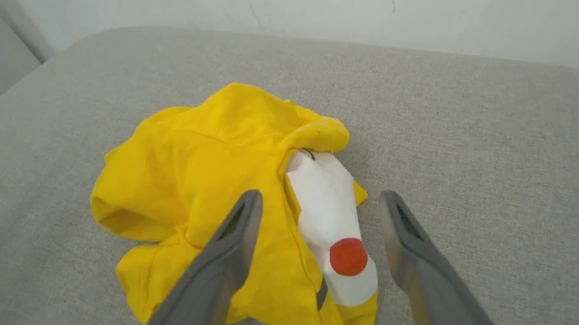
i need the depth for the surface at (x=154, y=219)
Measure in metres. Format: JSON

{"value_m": 0.20}

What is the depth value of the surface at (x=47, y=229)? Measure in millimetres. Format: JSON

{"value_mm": 266}

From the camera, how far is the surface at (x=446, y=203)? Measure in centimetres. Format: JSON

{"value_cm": 21}

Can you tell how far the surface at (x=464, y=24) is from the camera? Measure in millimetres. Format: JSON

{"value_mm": 452}

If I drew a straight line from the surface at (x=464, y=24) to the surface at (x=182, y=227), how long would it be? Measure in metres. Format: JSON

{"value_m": 0.50}

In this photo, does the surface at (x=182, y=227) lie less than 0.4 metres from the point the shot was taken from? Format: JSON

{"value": true}

